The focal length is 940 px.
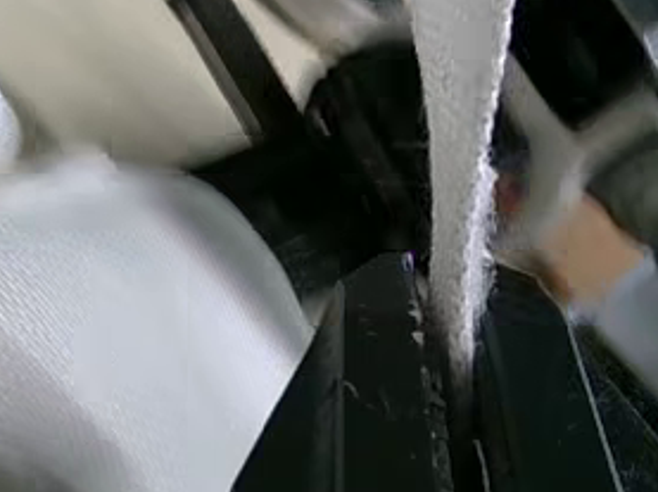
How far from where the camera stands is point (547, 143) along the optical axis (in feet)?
0.569

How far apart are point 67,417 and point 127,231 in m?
0.039

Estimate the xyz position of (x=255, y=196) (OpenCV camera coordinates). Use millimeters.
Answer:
(-15, -10, 188)

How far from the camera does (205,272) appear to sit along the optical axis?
14.7cm

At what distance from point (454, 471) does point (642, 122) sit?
0.115m

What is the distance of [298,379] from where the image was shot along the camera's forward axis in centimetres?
7.4

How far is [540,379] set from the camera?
7.0 cm

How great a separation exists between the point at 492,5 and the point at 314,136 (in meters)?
0.126

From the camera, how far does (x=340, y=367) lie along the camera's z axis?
7.0 cm

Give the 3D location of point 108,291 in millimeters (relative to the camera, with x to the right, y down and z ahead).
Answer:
(-28, 6, 120)

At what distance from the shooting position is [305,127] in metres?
0.196

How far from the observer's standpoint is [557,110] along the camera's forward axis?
0.171 metres

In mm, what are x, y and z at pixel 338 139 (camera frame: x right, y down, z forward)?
(2, -22, 193)

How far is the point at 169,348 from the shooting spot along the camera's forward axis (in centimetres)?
12.3

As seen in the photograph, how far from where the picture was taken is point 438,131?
2.97 inches

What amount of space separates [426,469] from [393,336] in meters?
0.013

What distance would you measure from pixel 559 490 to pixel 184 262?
0.298 feet
